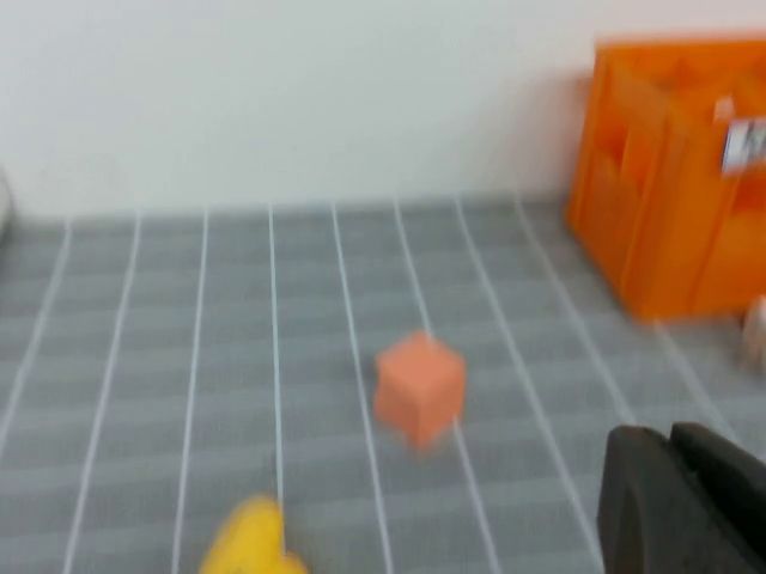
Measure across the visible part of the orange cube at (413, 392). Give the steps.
Actual size ≈ 5.6 cm
Edges: (388, 425), (448, 348)
Size in pixels = √((448 − 388)² + (425 − 348)²) = 98 px
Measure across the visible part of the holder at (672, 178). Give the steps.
Actual size ≈ 19.5 cm
Edges: (666, 40), (666, 319)
Size in pixels = 319 − 40 = 279 px
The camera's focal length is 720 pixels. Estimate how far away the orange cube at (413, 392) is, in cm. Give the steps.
Distance = focal length × actual size ÷ size in pixels = 720 × 5.6 ÷ 98 = 41.1 cm
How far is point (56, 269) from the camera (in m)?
0.524
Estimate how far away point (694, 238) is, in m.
0.442
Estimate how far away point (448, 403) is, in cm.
40.1
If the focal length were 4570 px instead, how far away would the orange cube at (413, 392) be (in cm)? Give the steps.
Distance = focal length × actual size ÷ size in pixels = 4570 × 5.6 ÷ 98 = 261.1 cm
